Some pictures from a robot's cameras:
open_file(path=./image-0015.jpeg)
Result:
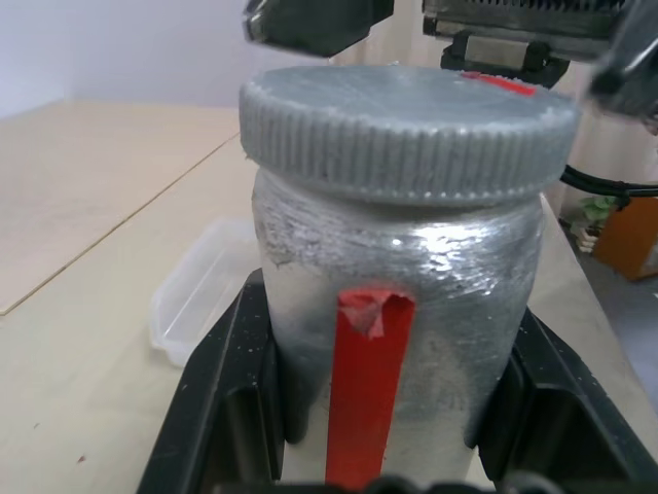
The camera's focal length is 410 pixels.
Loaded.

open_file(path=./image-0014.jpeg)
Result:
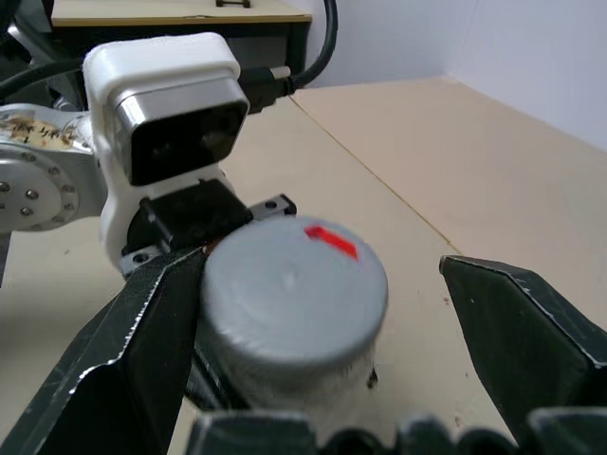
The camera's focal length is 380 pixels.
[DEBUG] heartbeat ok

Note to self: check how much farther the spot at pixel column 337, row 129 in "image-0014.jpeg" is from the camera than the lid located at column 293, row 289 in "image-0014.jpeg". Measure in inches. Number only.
19.4
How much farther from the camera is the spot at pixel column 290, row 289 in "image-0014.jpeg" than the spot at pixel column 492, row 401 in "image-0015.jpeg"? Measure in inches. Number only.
0.9
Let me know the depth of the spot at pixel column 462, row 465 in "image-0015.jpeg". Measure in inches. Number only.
2.9
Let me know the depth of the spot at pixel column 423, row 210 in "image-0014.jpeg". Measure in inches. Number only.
16.7
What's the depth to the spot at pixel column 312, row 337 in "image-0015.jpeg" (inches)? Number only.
2.4
